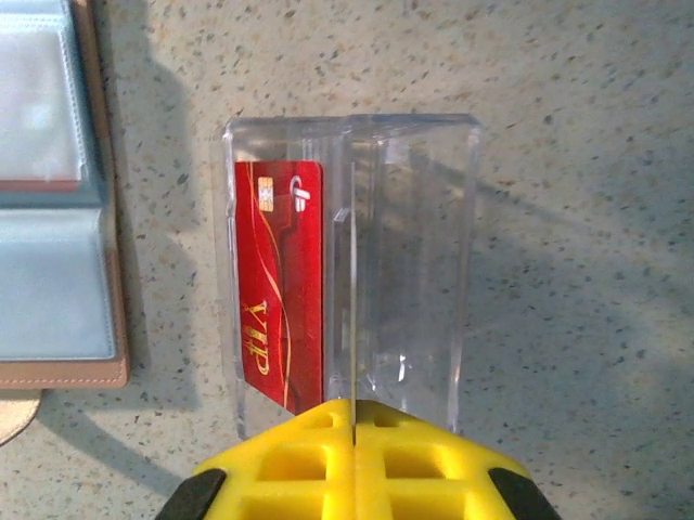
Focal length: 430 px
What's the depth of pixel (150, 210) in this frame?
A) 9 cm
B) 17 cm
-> B
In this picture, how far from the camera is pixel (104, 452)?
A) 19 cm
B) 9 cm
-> A
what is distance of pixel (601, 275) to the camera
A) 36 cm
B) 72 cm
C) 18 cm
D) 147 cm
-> C
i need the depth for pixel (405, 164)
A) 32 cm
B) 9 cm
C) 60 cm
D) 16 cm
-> D
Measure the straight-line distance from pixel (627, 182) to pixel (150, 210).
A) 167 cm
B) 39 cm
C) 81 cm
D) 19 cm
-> D
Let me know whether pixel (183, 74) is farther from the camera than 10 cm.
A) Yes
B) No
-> A
